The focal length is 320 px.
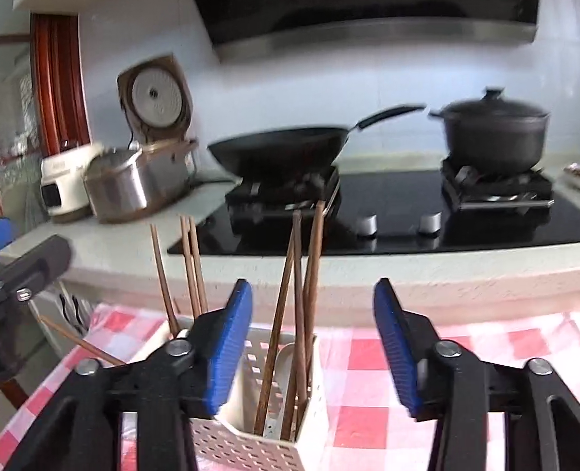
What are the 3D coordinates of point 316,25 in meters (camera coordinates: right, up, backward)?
(0.059, 0.536, -0.689)

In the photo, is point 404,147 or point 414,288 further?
point 404,147

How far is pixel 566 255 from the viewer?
338 mm

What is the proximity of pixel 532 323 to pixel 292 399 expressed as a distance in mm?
377

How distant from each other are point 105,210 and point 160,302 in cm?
38.6

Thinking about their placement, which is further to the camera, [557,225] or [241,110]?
[241,110]

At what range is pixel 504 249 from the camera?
1.305ft

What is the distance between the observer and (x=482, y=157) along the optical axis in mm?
506

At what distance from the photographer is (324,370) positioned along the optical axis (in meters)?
0.392

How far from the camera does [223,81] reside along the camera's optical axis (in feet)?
3.039

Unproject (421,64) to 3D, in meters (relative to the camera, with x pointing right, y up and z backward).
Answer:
(0.370, 0.484, -0.757)

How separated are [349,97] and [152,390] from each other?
0.927 metres

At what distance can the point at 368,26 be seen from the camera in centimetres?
66.6

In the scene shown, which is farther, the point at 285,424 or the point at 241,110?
the point at 241,110

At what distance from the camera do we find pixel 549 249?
0.365m

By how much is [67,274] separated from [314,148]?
610mm

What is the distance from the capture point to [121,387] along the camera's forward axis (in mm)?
70
